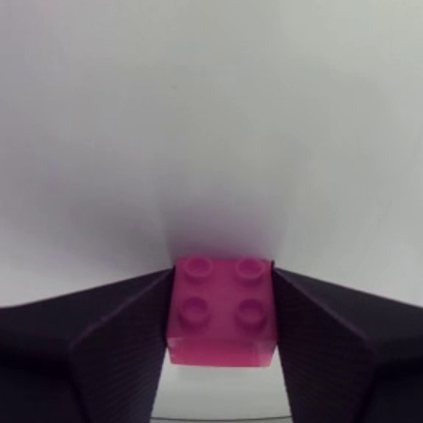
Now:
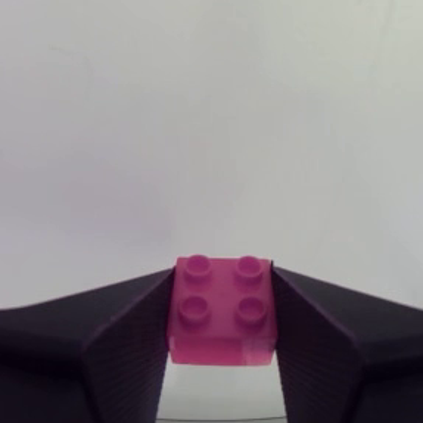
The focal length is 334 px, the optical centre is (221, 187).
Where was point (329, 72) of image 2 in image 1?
out of view
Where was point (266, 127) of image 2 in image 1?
[301, 76]
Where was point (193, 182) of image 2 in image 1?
[182, 166]
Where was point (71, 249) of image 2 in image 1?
[26, 258]
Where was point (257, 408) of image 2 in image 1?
[270, 410]
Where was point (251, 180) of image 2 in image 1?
[275, 162]
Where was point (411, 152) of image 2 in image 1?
out of view
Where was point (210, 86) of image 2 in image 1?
[203, 6]
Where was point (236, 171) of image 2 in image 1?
[251, 149]
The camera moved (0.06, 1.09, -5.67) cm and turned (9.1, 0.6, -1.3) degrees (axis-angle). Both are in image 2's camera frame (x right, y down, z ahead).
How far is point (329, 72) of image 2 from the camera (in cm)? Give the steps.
Match in image 1: out of view, so can't triangulate
Depth: about 12.6 cm
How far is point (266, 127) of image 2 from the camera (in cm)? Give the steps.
Match in image 1: (301, 76)
Lens distortion: too large to triangulate
Depth: about 13.7 cm
